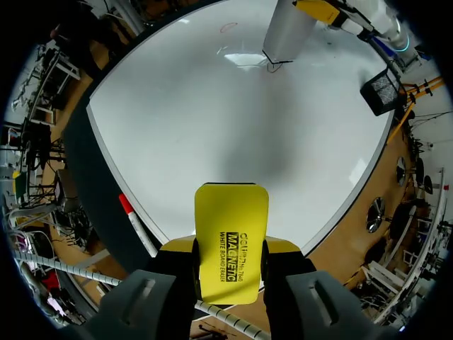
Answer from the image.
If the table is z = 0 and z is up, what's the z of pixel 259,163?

It's 0.00 m up.

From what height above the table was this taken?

It's 0.21 m up.

